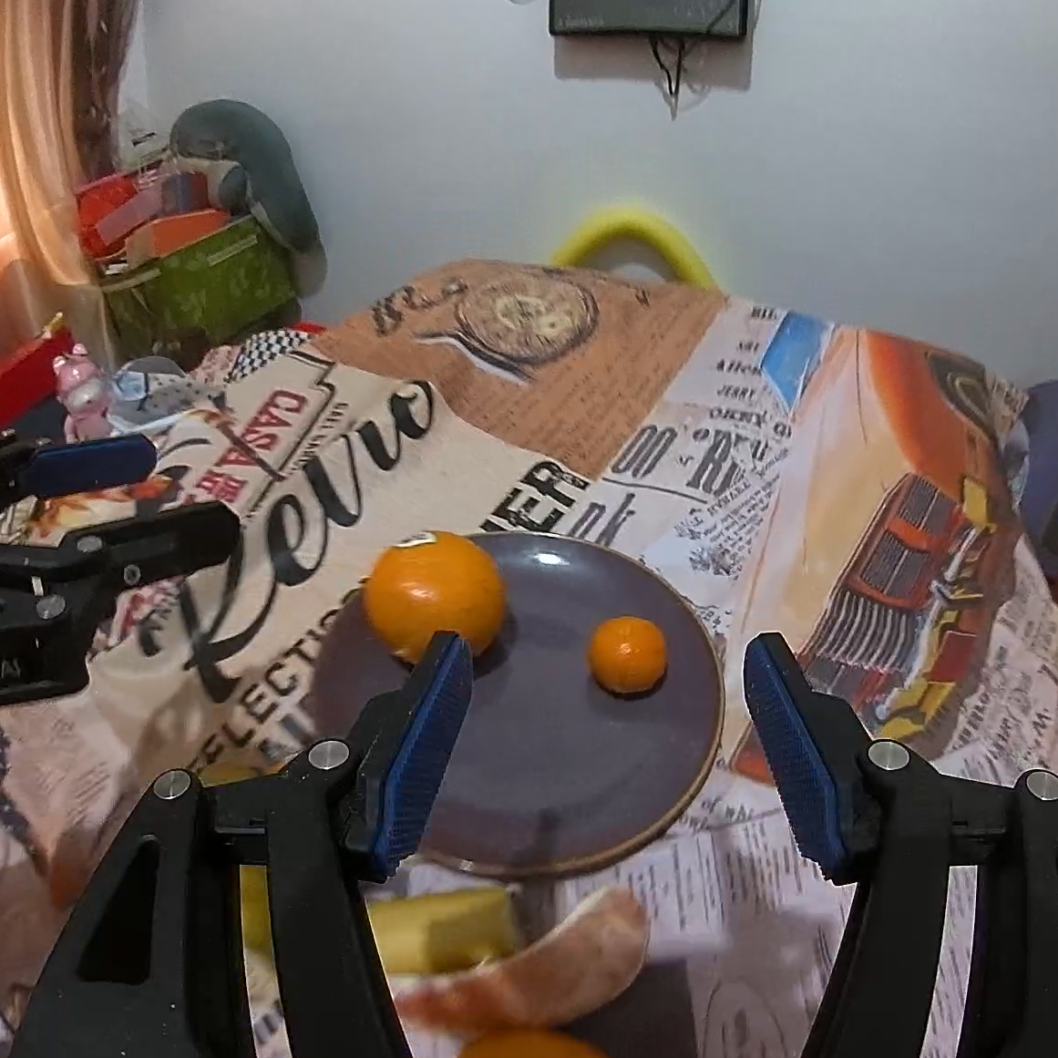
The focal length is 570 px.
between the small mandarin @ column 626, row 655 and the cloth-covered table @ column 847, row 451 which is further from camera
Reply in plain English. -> Farther: the cloth-covered table
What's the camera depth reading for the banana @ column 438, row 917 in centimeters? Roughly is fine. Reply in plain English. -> 16 centimetres from the camera.
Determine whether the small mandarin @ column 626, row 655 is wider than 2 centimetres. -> Yes
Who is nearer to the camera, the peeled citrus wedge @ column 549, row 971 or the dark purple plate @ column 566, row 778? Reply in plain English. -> It's the peeled citrus wedge.
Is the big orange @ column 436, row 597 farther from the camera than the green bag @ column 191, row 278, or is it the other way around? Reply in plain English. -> I'd go with the green bag.
